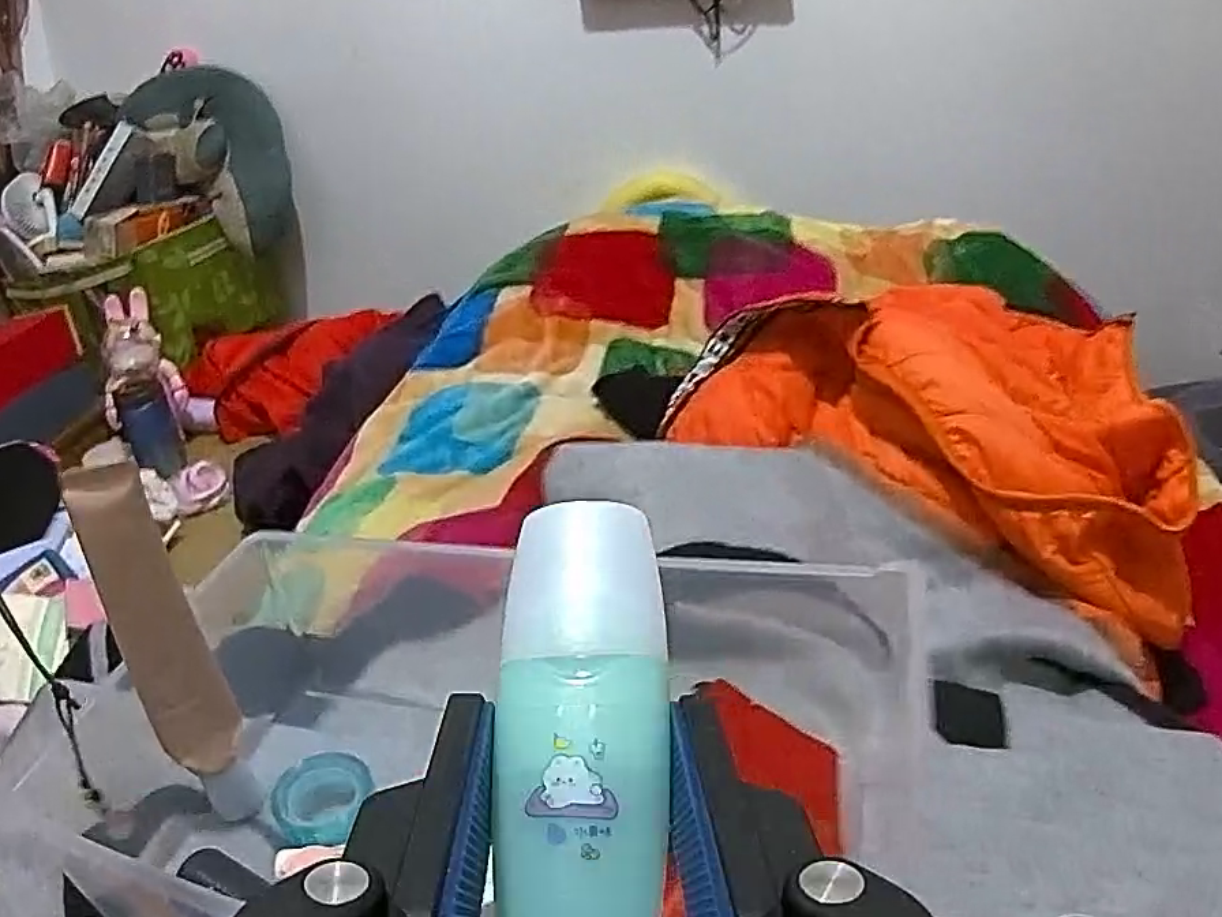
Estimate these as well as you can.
(1) For a grab at the centre of this view, which way should the robot correct to get the beige tube, left or right?
Solution: left
(2) Which side of the beige tube needs a block so the frosted cap at [585, 584] can't slide sideways into it, left or right, from the camera's view?
Solution: right
(3) To get the beige tube sharp after focusing on the frosted cap at [585, 584], would the focus have to move closer in?
Solution: no
